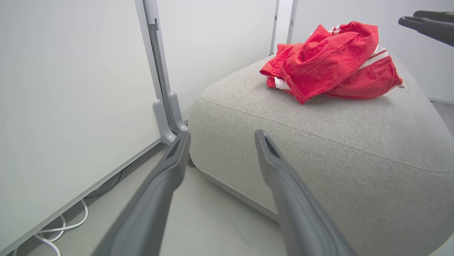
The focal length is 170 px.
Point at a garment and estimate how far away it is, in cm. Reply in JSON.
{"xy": [338, 65], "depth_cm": 28.7}
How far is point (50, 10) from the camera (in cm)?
33.6
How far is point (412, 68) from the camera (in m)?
0.87
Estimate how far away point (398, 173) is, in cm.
23.8
